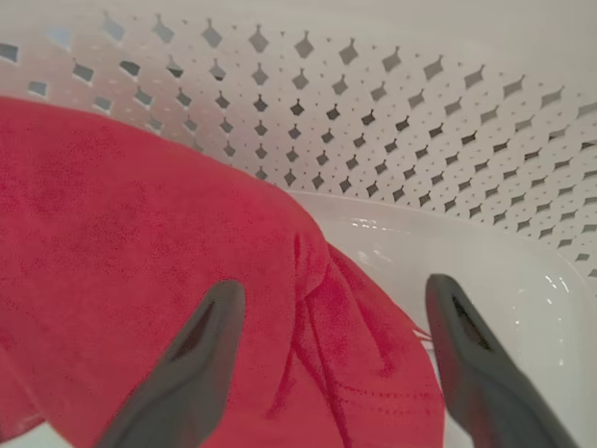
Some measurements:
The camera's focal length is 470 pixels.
sensor-to-surface at x=539, y=345 distance:
17.5 cm
the surface at x=384, y=226 camera distance:
18.0 cm
est. distance the surface at x=551, y=249 to the surface at x=384, y=226:
6.4 cm
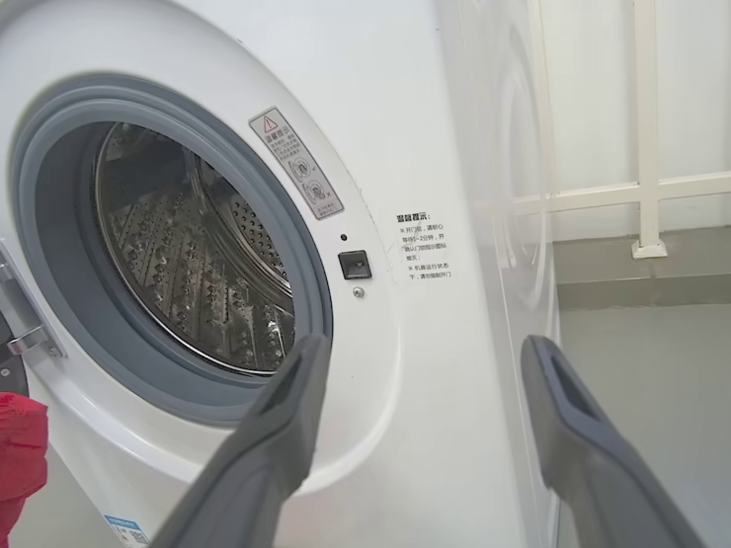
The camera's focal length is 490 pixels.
sensor-to-surface at x=668, y=170 distance:
91.6 cm
the surface at x=114, y=428 camera distance:
55.9 cm
est. distance the surface at x=499, y=333 to the surface at x=160, y=326:
41.8 cm
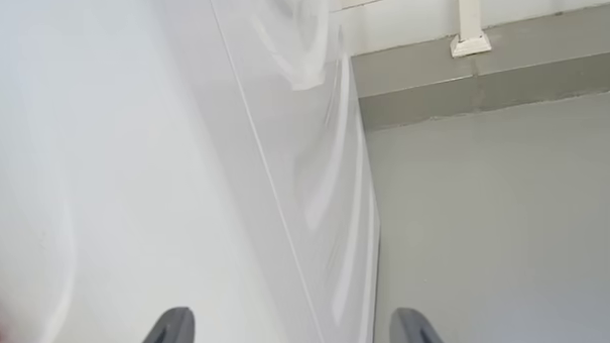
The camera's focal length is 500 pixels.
sensor-to-surface at x=532, y=193 distance:
68.9 cm
the washing machine located at x=155, y=131 camera distance:
18.9 cm
est. distance the surface at x=503, y=208 to the surface at x=152, y=14:
60.9 cm
